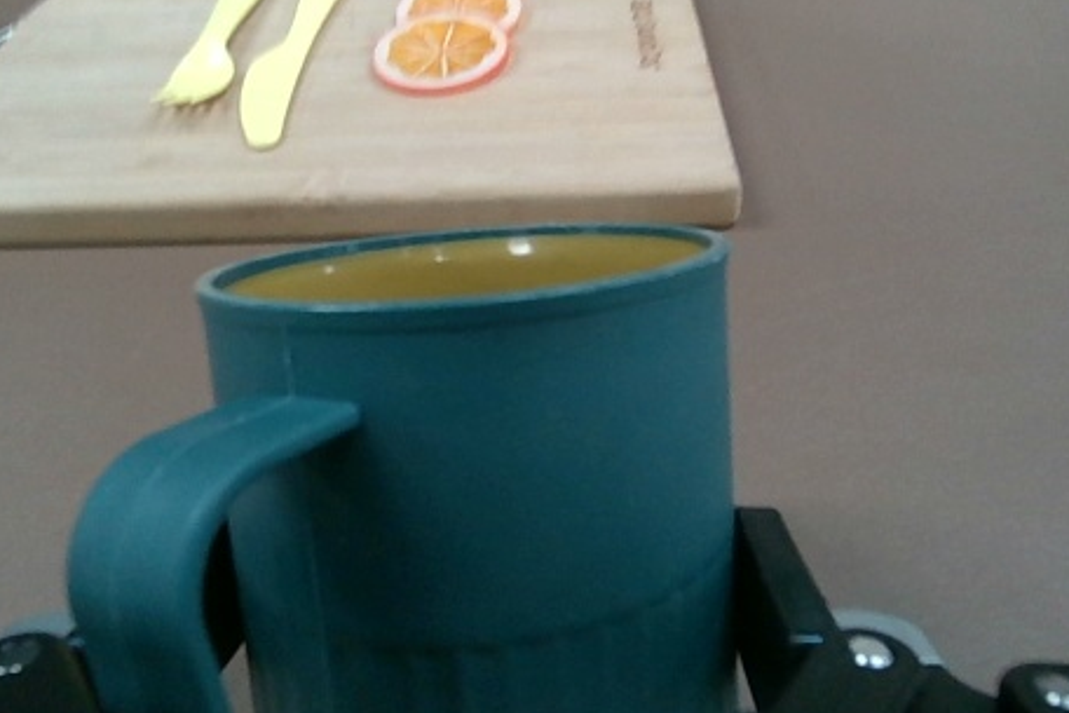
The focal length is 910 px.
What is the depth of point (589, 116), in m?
0.34
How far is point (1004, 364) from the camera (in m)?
0.25
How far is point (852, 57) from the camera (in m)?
0.40
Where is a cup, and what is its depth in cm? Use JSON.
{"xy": [460, 446], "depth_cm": 10.2}
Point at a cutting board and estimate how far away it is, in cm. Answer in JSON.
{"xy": [50, 148], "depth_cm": 34.2}
